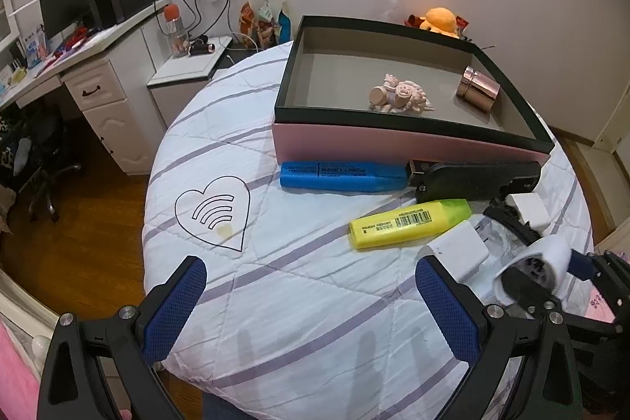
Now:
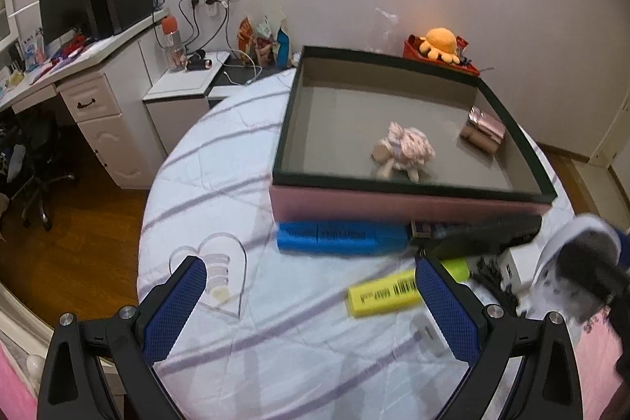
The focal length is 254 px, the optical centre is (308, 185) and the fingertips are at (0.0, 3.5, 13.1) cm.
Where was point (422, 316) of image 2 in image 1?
[426, 250]
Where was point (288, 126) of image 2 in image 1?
[290, 75]
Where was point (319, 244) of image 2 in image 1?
[321, 181]
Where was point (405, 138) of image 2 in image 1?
[399, 85]
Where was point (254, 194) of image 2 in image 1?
[258, 141]
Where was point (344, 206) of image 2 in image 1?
[344, 143]
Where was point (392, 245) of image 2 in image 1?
[392, 184]
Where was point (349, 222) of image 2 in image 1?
[350, 161]
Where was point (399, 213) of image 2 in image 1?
[398, 153]
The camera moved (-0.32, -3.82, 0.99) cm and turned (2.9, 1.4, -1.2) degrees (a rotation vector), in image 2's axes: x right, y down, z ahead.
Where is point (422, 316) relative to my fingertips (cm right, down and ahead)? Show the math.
Match in image 1: (426, 250)
Lens distortion: too large to triangulate
Estimated depth ≈ 15.9 cm
Right of the camera ≈ 8.6 cm
Down from the camera ≈ 10.0 cm
Offset = (right, down, depth) − fingertips = (8.6, 10.0, 15.9) − (0.0, 3.5, 13.1) = (8.6, 6.5, 2.8) cm
Between the fingers? no
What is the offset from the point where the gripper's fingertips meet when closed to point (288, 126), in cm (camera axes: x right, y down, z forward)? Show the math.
Match in image 1: (290, 75)
Lens distortion: too large to triangulate
Estimated depth ≈ 21.4 cm
Right of the camera ≈ -1.8 cm
Down from the camera ≈ -5.1 cm
Offset = (right, down, depth) − fingertips = (-1.8, -5.1, 21.4) − (0.0, 3.5, 13.1) = (-1.8, -8.6, 8.3) cm
Between the fingers? no
